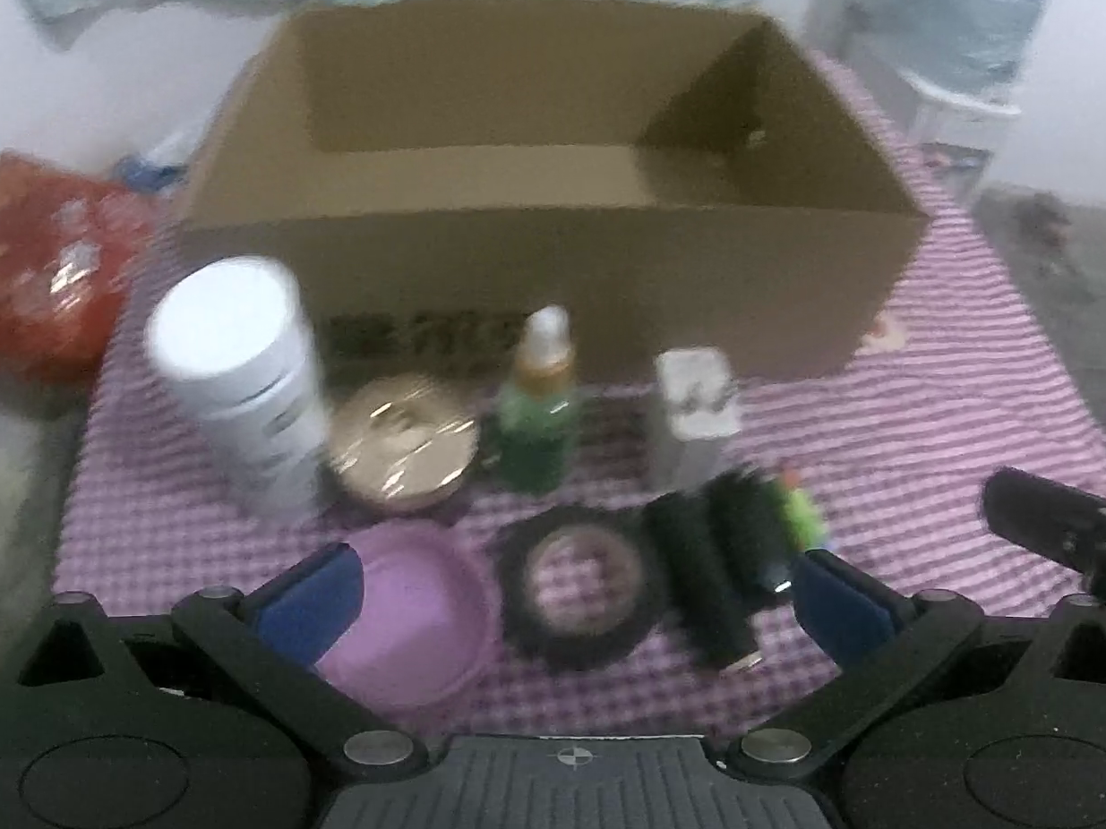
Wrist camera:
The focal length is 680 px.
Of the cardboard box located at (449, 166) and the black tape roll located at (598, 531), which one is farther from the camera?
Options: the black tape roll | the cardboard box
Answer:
the cardboard box
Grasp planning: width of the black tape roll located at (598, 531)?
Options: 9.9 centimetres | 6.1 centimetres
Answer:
6.1 centimetres
